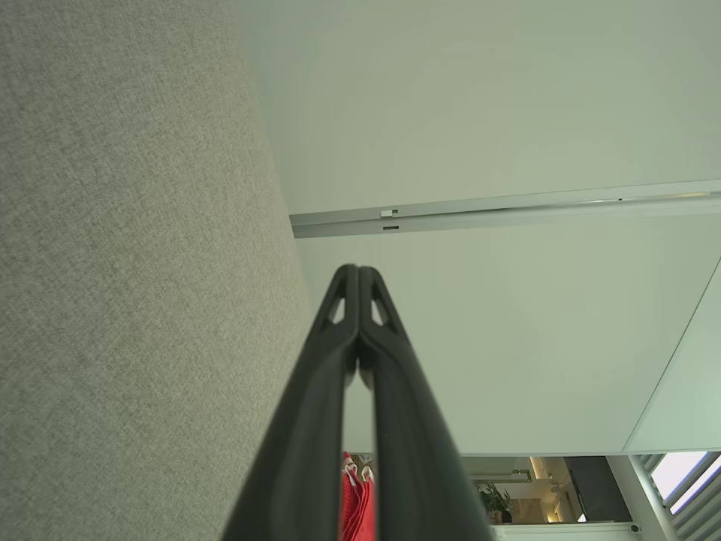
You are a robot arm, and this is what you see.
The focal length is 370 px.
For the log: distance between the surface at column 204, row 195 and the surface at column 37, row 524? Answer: 18.2 cm
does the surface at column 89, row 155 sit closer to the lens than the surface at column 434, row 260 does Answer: Yes
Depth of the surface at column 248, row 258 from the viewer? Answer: 29.8 cm
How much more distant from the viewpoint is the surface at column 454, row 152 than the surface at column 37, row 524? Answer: 55.3 cm
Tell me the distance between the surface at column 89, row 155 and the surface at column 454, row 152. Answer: 62.6 cm
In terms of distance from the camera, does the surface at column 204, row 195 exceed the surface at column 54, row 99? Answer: Yes
